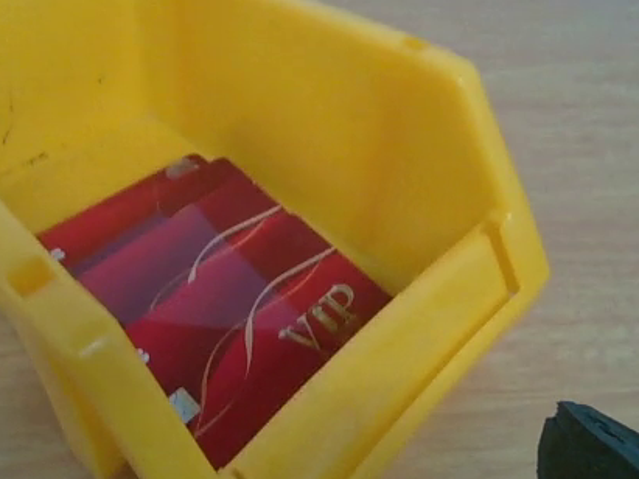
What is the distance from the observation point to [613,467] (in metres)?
0.082

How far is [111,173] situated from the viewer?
0.735 ft

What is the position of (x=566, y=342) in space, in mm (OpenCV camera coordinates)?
(76, 32, 198)

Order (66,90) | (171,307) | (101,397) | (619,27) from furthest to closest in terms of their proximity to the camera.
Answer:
1. (619,27)
2. (66,90)
3. (171,307)
4. (101,397)

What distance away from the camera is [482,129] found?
0.520ft

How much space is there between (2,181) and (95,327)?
0.470 ft

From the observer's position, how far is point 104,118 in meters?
0.233

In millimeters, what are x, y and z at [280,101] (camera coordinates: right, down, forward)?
(-13, -45, 196)

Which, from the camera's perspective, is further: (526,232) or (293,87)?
(293,87)

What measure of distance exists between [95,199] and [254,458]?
0.134 m

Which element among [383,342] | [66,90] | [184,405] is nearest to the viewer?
[383,342]

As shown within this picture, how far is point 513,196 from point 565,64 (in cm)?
19.2

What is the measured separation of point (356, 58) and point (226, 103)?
2.50 inches

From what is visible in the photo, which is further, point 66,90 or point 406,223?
point 66,90

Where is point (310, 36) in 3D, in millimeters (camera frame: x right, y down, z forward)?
(-3, -59, 175)

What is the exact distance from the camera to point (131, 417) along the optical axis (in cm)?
9.5

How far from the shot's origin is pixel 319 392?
12.5 cm

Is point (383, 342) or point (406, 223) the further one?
point (406, 223)

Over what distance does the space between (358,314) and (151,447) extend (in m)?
0.097

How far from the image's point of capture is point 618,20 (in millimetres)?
364

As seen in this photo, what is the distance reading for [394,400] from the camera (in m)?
0.137

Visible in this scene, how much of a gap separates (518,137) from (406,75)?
5.03 inches

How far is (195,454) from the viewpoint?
10.1cm
